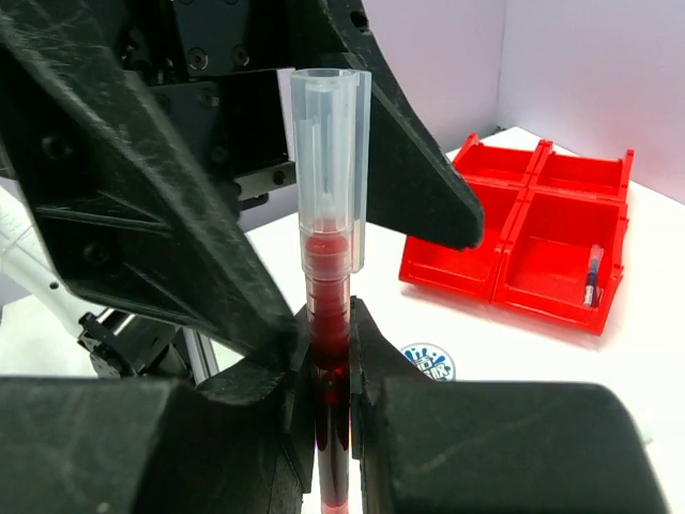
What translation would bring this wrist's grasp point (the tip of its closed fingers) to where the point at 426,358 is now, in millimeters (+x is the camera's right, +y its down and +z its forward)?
(78, 82, 257)

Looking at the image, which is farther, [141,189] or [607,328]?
[607,328]

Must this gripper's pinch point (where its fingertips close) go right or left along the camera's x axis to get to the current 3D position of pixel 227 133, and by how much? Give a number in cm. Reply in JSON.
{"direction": "left", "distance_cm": 3.9}

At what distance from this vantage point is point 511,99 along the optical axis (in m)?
0.848

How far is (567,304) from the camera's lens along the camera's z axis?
45.8 centimetres

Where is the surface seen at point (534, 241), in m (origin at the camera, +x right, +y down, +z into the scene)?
(0.260, -0.018, 0.595)

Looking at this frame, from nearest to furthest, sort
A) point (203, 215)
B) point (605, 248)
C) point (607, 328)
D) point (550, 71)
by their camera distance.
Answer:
point (203, 215) < point (607, 328) < point (605, 248) < point (550, 71)

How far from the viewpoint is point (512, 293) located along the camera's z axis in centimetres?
48.7

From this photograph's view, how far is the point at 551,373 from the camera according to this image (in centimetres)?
44.9

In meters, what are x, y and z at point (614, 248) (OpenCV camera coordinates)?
(0.295, -0.006, 0.467)

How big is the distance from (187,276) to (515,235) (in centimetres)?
47.2

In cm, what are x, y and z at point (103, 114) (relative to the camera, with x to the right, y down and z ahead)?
(-4.9, -2.8, 8.2)

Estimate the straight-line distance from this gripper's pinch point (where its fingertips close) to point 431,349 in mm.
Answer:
286

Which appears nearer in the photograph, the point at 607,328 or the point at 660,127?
the point at 607,328

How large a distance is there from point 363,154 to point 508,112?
896 mm

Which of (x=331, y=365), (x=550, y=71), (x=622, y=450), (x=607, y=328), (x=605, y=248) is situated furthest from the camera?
(x=550, y=71)

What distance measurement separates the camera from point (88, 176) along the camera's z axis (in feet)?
0.356

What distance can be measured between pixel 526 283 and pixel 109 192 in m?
0.525

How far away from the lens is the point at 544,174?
63.2 centimetres

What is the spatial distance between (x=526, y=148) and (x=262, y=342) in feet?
2.706

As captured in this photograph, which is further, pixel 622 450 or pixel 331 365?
pixel 331 365

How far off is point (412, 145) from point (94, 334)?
0.379m

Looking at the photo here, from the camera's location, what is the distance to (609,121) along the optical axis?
2.208 ft

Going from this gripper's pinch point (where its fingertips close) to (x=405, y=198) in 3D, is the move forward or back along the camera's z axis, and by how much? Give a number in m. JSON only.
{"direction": "back", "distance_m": 0.021}

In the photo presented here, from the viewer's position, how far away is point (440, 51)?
0.760m

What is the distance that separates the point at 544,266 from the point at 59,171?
56.5cm

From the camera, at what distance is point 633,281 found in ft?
1.726
